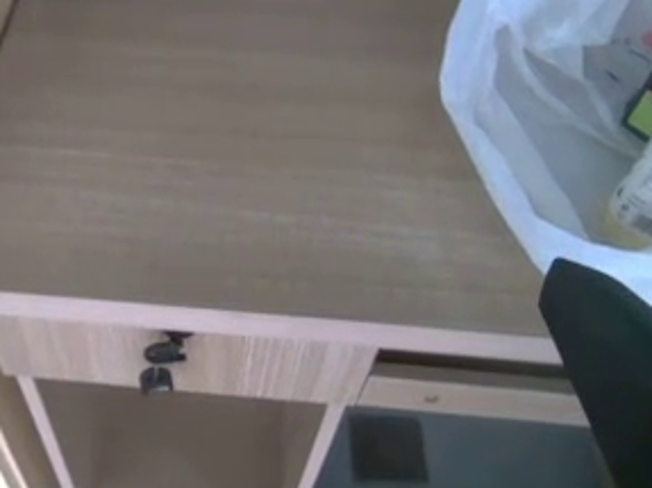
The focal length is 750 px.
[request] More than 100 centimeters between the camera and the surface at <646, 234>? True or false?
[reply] false
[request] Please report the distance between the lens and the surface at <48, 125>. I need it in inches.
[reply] Around 21.9 inches.
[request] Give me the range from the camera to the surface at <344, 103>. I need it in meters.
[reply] Approximately 0.621 meters.
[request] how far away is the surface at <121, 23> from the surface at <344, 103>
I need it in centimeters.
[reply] It comes to 20.2 centimeters.
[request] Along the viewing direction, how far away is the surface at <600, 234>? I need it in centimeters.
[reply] It's 56.1 centimeters away.
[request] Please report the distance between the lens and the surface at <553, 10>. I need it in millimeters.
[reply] Roughly 665 millimeters.
